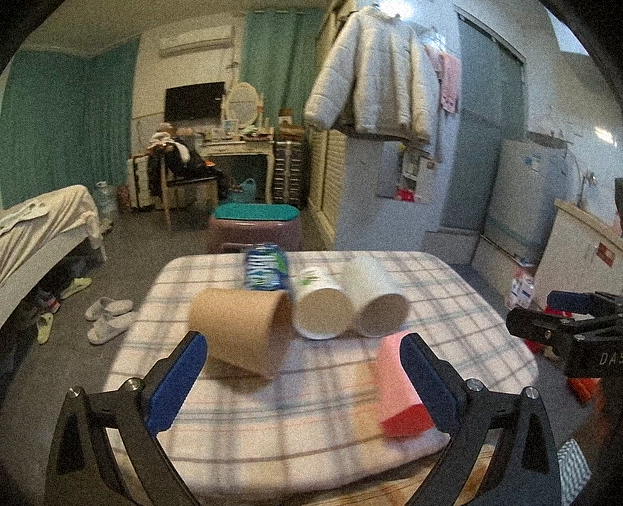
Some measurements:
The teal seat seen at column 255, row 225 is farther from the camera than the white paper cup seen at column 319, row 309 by 48.6 cm.
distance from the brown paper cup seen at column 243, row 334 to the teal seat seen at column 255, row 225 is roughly 59.9 cm
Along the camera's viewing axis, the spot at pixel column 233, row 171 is 233.1 cm out.
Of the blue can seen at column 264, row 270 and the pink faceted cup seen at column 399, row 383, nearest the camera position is the pink faceted cup.
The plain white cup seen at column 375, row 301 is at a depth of 25.7 cm.
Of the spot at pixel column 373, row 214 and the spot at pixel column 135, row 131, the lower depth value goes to the spot at pixel column 373, row 214.
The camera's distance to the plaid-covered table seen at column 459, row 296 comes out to 36.7 cm.
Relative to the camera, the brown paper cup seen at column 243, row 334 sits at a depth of 19.1 cm.
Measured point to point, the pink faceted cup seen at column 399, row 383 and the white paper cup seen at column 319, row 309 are 12.4 cm apart.
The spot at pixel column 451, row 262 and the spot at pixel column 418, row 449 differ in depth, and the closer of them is the spot at pixel column 418, row 449.
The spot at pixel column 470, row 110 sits 103.0 cm from the camera.
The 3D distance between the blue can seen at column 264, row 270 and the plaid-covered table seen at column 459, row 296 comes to 34.5 cm.
